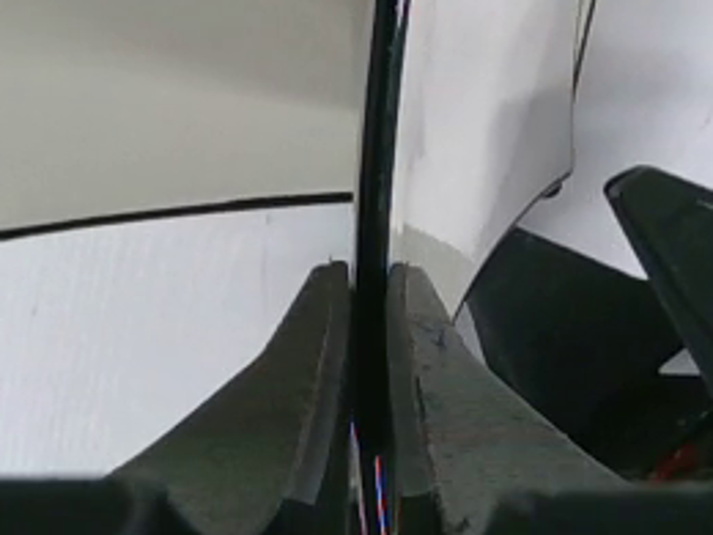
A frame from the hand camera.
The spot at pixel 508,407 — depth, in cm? About 9.5 centimetres
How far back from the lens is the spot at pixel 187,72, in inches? About 9.7 inches
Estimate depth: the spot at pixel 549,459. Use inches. About 3.2 inches
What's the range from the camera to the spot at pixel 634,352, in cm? About 33.8 centimetres
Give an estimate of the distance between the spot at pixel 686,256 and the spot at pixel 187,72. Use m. About 0.120 metres
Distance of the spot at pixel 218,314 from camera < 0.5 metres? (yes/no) Yes
